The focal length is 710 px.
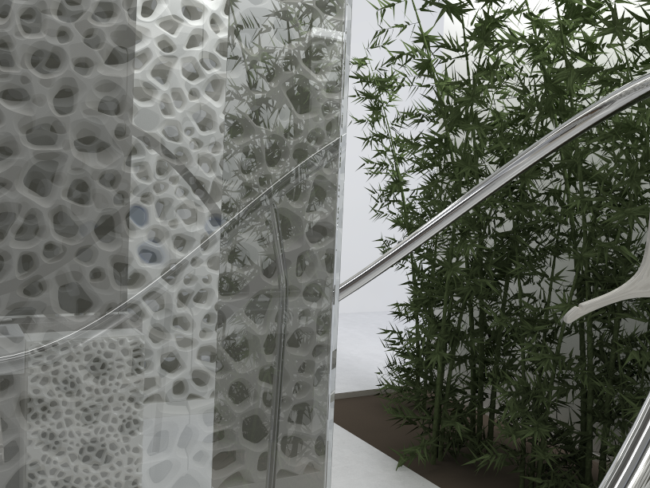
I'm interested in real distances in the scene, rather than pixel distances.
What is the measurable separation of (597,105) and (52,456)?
63.5 inches

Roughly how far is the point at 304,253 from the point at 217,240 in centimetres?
21

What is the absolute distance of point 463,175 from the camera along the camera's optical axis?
4467mm

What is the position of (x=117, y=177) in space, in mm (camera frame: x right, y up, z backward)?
(-413, 133, -1418)

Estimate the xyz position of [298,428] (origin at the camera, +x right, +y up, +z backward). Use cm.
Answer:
(-6, -43, -166)

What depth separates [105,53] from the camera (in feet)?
4.55

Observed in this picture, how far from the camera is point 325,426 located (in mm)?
1695

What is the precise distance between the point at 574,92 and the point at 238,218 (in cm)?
320

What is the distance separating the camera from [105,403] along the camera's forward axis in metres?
1.45

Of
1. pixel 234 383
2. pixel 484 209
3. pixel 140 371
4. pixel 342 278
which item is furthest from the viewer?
pixel 342 278

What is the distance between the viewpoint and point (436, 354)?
160 inches

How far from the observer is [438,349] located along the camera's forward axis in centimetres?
406

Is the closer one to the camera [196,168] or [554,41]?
[196,168]

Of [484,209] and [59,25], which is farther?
[484,209]

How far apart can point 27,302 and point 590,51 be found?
10.1ft

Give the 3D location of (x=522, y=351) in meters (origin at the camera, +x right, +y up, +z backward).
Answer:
(1.09, -0.59, -3.86)

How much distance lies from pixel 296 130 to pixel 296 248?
27 centimetres

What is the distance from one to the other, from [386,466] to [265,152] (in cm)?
315

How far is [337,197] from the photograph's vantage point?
5.45 feet

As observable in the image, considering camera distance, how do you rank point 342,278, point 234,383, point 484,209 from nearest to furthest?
1. point 234,383
2. point 484,209
3. point 342,278

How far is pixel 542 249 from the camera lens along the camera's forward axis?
13.8 ft

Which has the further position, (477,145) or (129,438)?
(477,145)

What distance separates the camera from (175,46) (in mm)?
1452
